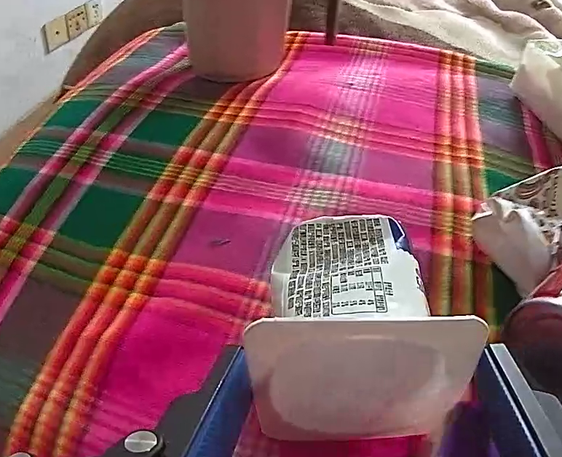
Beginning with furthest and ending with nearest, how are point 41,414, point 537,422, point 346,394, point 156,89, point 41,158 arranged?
1. point 156,89
2. point 41,158
3. point 41,414
4. point 346,394
5. point 537,422

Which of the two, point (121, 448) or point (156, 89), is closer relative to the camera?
point (121, 448)

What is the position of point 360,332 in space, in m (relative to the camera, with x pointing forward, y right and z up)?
(0.103, 0.018, -0.025)

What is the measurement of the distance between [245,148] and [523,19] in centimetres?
57.0

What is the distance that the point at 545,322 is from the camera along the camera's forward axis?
5.01 inches

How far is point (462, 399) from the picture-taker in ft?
0.359

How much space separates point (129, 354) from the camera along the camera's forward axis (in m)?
0.159

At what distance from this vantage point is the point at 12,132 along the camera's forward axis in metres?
1.065

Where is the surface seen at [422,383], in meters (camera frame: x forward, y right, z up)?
(0.109, 0.036, -0.041)

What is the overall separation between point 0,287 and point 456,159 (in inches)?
9.89

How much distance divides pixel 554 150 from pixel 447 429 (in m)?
0.229

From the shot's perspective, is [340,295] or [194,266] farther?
[194,266]

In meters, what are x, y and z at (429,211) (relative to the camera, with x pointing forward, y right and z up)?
(0.211, 0.072, 0.009)

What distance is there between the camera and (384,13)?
0.520 m

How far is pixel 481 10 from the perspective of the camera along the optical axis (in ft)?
1.977

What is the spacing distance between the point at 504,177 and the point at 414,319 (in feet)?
0.556

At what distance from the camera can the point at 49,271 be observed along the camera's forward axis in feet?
0.611

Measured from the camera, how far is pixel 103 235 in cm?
20.1

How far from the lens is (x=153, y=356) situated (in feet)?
0.521

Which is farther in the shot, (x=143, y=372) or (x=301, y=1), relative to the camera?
(x=301, y=1)

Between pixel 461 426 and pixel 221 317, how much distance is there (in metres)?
0.098

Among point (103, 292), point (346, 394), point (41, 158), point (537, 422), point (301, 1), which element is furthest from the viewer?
point (301, 1)

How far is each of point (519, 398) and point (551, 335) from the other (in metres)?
0.059
